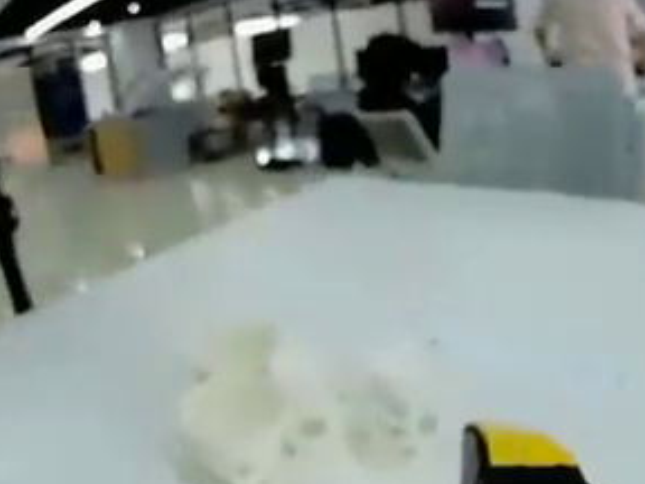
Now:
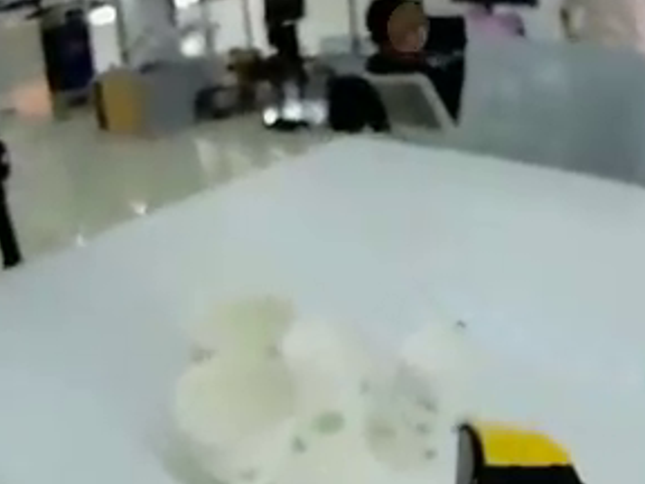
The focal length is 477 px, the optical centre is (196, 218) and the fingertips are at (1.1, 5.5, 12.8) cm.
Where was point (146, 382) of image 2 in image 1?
[152, 405]
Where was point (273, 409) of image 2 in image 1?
[263, 416]
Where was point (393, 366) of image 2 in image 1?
[365, 378]
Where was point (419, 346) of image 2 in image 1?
[390, 360]
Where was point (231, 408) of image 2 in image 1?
[228, 418]
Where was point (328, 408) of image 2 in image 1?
[311, 415]
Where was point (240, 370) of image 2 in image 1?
[234, 386]
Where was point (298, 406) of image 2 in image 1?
[285, 414]
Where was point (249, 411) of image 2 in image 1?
[243, 418]
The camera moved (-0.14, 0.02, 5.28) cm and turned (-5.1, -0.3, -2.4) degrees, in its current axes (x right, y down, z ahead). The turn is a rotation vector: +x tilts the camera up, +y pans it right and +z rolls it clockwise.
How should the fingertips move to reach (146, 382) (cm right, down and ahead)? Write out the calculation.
Same point in image 1: (152, 405)
Lens distortion: too large to triangulate
Depth by eye ≈ 37.9 cm
Right of the camera ≈ -4.1 cm
Down from the camera ≈ 13.7 cm
Offset = (right, down, depth) - fingertips = (-4.1, 13.7, 37.9) - (1.1, 5.5, 12.8) = (-5.2, 8.2, 25.1) cm
Between the fingers? no
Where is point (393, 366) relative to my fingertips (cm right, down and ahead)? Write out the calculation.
Same point in image 1: (365, 378)
Lens distortion: significant, but it mostly cancels in the depth
Without the rotation = (365, 378) rotated by (5.1, 0.3, 2.4) degrees = (358, 339)
Shift in x = 358 - 393 = -35 px
Pixels from centre = 358 - 196 = 162 px
Depth = (focal length · move right - pixels from centre · move ahead) / shift = (477 · (-0.14) - 162 · 5.28) / (-35) = (-66.78 - 855.36) / (-35) = -922.14 / (-35) = 26.3 cm
Right of the camera ≈ 12.0 cm
Down from the camera ≈ 9.0 cm
Offset = (right, down, depth) - fingertips = (12.0, 9.0, 26.3) - (1.1, 5.5, 12.8) = (10.9, 3.5, 13.5) cm
Between the fingers? no
